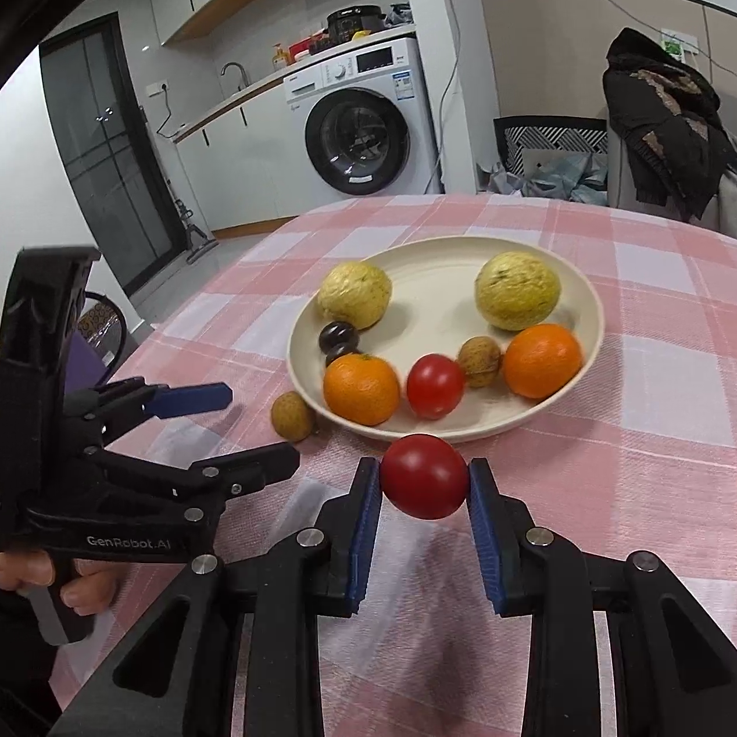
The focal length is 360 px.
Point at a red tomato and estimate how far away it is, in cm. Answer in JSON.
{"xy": [423, 475], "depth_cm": 11.0}
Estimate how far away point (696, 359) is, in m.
0.182
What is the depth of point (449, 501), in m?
0.110
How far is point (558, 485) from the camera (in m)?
0.151
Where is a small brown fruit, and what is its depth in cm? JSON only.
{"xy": [478, 357], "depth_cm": 17.9}
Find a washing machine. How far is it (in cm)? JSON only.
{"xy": [358, 106], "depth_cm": 102.4}
